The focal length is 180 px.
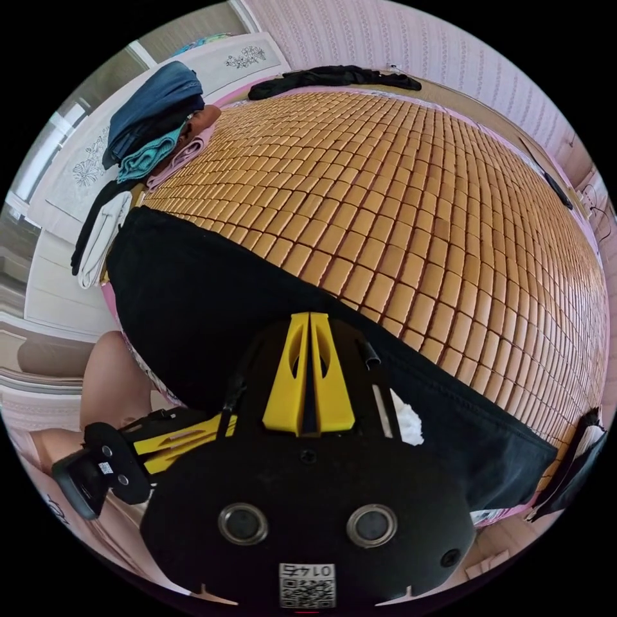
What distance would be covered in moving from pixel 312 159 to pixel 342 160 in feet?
0.182

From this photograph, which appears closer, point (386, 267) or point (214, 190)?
point (386, 267)

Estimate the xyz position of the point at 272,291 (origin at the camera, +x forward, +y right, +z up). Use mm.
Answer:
(184, -35, 24)

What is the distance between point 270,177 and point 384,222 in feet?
0.680

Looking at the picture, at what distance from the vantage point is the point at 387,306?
18.3 cm

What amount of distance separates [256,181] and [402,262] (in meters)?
0.275

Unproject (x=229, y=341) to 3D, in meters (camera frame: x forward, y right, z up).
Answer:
(0.180, -0.081, -0.028)

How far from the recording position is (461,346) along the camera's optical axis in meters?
0.154

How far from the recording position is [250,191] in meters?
0.260

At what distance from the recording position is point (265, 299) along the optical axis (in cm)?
18.3

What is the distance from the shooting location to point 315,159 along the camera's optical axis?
9.85 inches

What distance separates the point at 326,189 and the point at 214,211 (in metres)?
0.195

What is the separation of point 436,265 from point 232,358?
0.257 metres

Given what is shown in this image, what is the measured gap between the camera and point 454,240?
0.589 ft

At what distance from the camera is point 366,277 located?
0.633 ft

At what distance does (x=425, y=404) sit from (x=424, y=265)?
15.4 cm

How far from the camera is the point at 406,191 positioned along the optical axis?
209 mm

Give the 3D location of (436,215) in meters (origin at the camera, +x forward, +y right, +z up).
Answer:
(0.192, 0.183, 0.139)

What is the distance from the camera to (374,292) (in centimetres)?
18.8

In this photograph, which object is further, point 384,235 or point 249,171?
point 249,171
